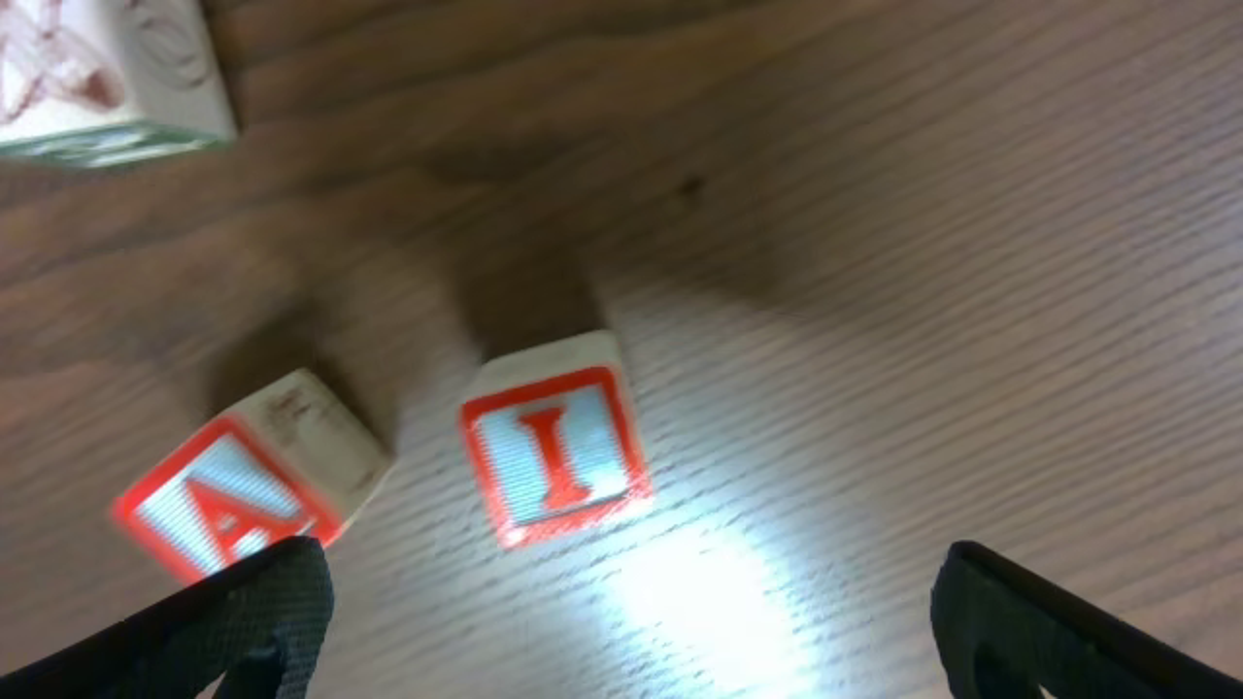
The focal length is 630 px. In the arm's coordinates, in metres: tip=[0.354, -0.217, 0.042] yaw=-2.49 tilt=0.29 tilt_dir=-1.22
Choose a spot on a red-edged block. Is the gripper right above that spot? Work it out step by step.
Red-edged block: pixel (550, 433)
Spot straight below the gripper: (611, 514)
Gap right in the picture ≈ -0.011 m
Gap up in the picture ≈ 0.016 m
Picture right, in the arm's axes = (cos(yaw), sin(yaw)) = (cos(-2.49), sin(-2.49)) = (-0.795, -0.606)
Picture up, in the arm's axes = (-sin(yaw), cos(yaw)) = (0.606, -0.795)
Move = gap right × picture right + gap up × picture up = -0.011 × (-0.795, -0.606) + 0.016 × (0.606, -0.795) = (0.018, -0.006) m
New position = tip + move = (0.354, -0.217) + (0.018, -0.006) = (0.372, -0.223) m
Distance to move = √(0.018² + (-0.006)²) = 0.019 m
Lined up (within 0.02 m)? 0.019 < 0.02, so yes
